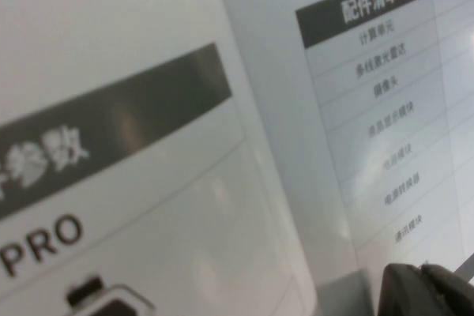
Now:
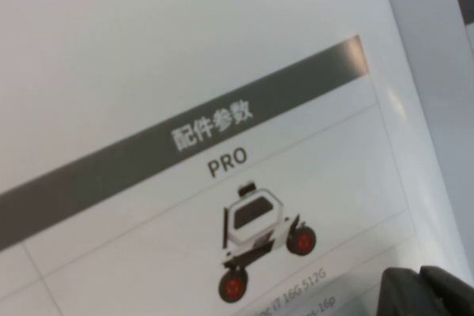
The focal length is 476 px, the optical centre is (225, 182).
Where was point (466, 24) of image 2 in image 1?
[306, 47]
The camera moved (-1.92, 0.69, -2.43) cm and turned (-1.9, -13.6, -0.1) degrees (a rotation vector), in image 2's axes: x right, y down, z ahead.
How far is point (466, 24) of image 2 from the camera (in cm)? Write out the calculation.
Same point in image 1: (306, 47)
Lens distortion: small
Corrected for the turn = (306, 47) rotated by (1.9, 13.6, 0.1) degrees = (431, 19)
Shift in x = 431 − 466 = -35 px
Pixels from centre = 431 − 225 = 206 px
Depth = (focal length × move right − pixels from centre × move ahead) ÷ shift = (476 × (-1.92) − 206 × (-2.43)) ÷ (-35) = (-913.92 − (-500.58)) ÷ (-35) = -413.34 ÷ (-35) = 11.8 cm
